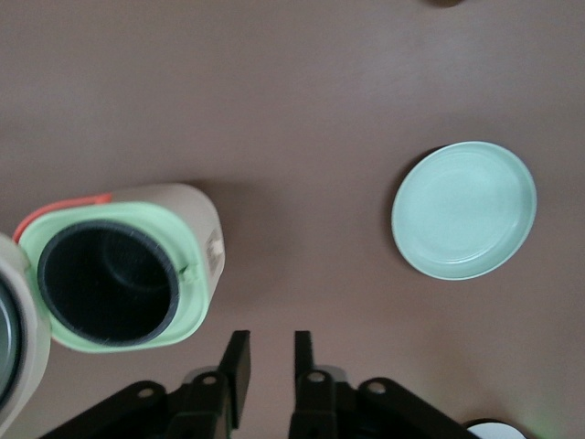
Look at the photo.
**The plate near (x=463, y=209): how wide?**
That'd be about 20.2 centimeters.

